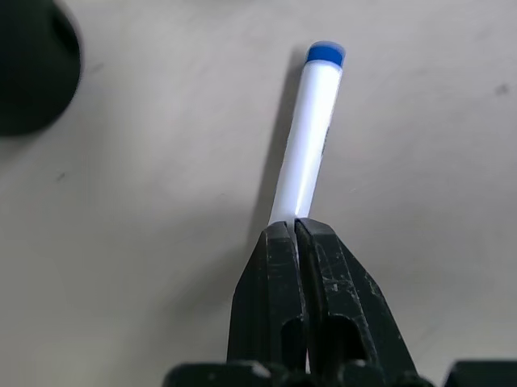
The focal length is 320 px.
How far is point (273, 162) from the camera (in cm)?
11.8
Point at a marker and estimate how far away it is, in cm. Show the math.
Pixel: (321, 72)
Edge pixels: (290, 130), (324, 138)
Size in the image = √((324 - 290)² + (138 - 130)²) = 35 px
Physical size ≈ 1.2 cm
Distance = focal length × physical size / size in the image = 320 × 1.2 / 35 = 11.0 cm
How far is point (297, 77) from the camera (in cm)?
11.7
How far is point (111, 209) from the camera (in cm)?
11.5
